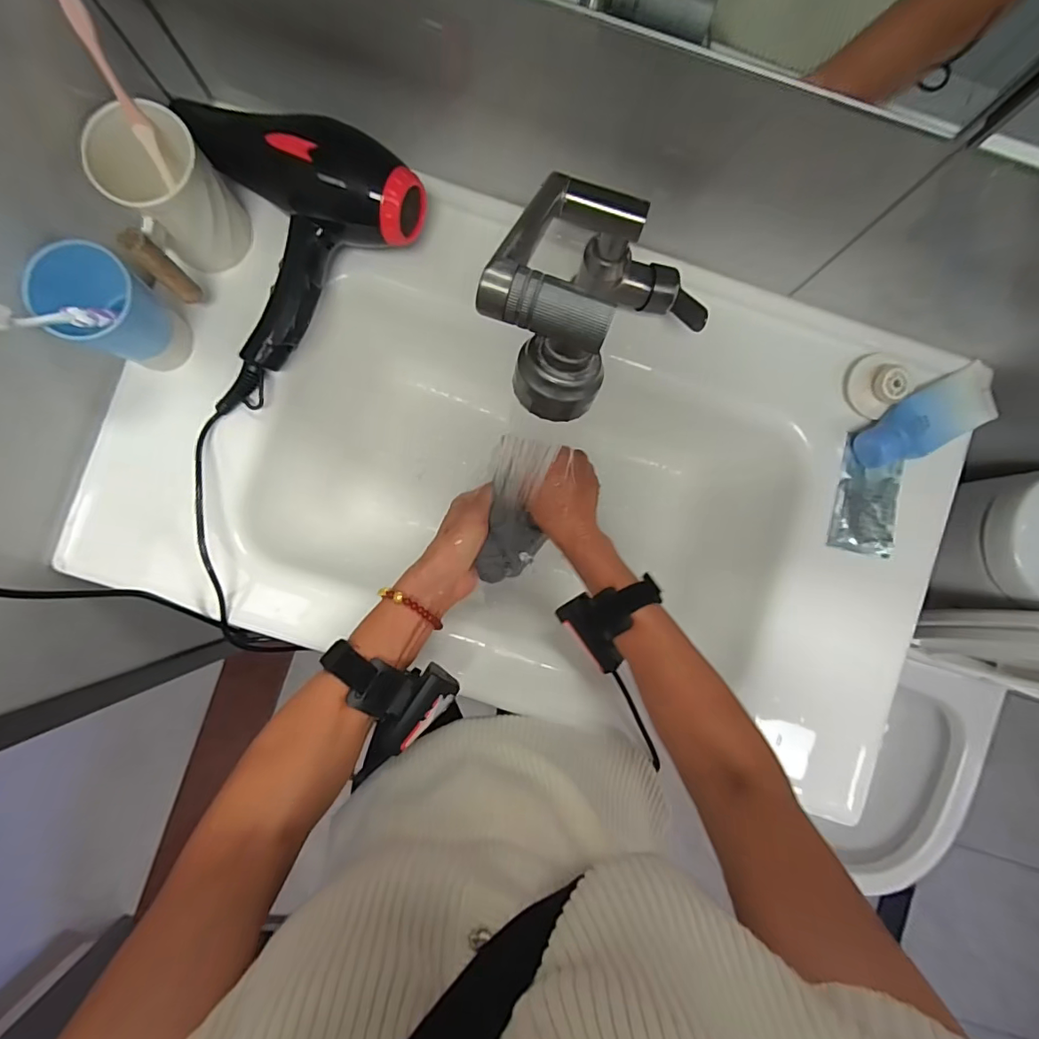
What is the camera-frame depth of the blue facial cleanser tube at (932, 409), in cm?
47.9
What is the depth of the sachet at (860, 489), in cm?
48.7
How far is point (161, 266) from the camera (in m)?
0.391
